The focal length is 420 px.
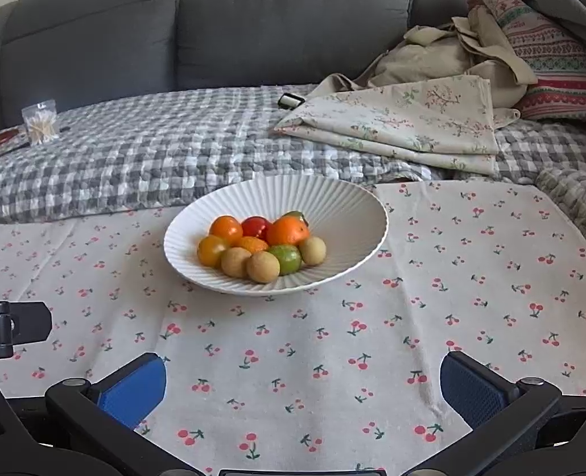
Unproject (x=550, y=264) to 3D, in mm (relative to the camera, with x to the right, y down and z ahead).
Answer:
(243, 23, 349)

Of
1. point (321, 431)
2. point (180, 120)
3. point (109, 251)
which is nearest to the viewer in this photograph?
point (321, 431)

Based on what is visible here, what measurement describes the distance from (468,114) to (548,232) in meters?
0.272

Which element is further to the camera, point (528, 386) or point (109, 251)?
point (109, 251)

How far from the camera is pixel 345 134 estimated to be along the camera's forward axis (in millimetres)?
558

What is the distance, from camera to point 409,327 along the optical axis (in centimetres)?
32.6

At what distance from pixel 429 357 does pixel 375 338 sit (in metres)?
0.046

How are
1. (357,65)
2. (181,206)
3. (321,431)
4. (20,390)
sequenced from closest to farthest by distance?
(321,431) → (20,390) → (181,206) → (357,65)

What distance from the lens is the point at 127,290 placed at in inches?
15.73

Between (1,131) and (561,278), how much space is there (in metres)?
1.349

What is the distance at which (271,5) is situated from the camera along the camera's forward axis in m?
0.909

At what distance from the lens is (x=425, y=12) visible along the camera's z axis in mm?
897

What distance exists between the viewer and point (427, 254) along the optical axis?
0.406 metres

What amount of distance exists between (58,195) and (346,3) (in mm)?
749

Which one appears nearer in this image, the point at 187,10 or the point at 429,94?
the point at 429,94

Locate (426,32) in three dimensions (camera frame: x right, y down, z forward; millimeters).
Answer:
(279, -438, 796)

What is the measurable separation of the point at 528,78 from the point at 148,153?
58.5 centimetres

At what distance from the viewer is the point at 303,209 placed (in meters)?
0.470

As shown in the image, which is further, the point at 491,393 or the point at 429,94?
the point at 429,94

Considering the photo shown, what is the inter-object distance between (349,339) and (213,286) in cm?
11.4

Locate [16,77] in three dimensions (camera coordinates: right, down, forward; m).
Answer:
(-0.818, -0.481, 1.000)

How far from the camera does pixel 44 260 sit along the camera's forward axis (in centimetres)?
46.6

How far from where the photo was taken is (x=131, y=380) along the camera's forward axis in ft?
0.332
